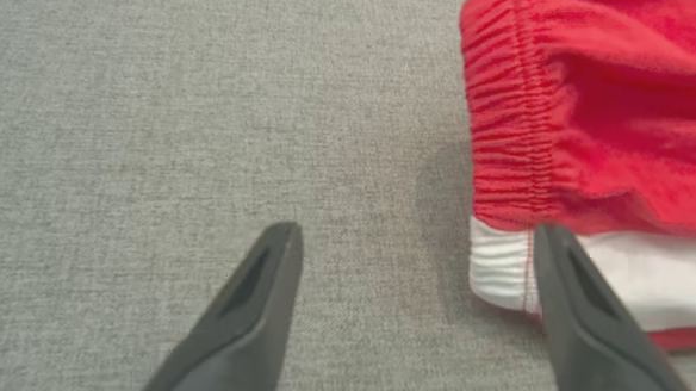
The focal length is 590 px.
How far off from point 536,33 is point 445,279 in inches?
2.68

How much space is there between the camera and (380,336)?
145mm

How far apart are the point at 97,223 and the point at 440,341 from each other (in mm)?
97

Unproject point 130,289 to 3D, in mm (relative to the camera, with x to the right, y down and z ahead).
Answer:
(-54, 23, 150)

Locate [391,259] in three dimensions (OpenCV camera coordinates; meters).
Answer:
(0.013, 0.017, 0.160)

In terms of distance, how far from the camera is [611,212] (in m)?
0.129

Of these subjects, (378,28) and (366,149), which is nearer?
(366,149)

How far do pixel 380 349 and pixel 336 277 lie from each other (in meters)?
0.023

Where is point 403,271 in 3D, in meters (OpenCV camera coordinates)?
(0.016, 0.020, 0.158)

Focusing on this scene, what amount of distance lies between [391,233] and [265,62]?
85 millimetres

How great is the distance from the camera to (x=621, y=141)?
129mm

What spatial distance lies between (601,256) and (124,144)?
0.139 meters

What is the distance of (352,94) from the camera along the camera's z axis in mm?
203

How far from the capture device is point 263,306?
0.279 ft

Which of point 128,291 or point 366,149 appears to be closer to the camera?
point 128,291

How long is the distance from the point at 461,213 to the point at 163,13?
0.140 m

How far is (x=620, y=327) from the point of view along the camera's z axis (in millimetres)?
76

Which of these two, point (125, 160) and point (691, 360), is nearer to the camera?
point (691, 360)

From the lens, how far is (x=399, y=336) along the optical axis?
14.5 cm

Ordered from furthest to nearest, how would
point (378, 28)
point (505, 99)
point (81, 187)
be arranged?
1. point (378, 28)
2. point (81, 187)
3. point (505, 99)

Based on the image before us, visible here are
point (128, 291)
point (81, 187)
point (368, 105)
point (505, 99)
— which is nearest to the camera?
point (505, 99)

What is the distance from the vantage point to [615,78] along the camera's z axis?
4.85 inches

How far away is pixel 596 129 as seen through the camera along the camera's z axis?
12.8 cm
